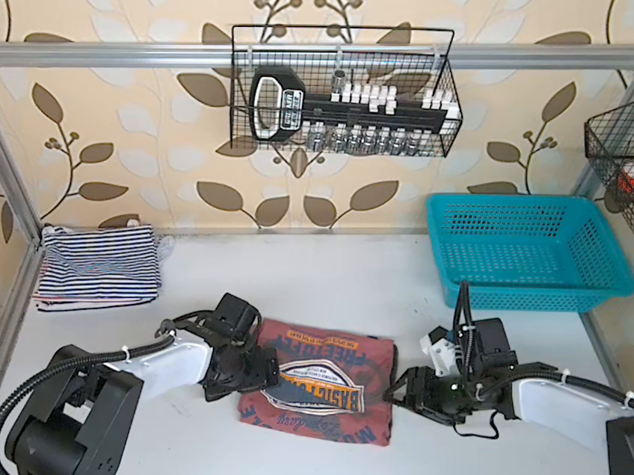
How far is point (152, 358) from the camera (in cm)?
60.4
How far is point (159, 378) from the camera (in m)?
0.604
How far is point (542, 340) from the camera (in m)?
1.059
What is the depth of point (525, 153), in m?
1.107
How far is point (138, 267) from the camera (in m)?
1.107
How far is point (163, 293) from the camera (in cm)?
113.6
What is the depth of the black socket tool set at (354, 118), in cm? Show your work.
Physical size ≈ 11.7 cm
Opposite edges: (351, 154), (356, 82)
Size in the image = √((356 - 351)² + (154 - 82)²) = 72 px
Focal length ≈ 550 px
Depth = focal length × physical size / size in the image = 550 × 11.7 / 72 = 89.4 cm
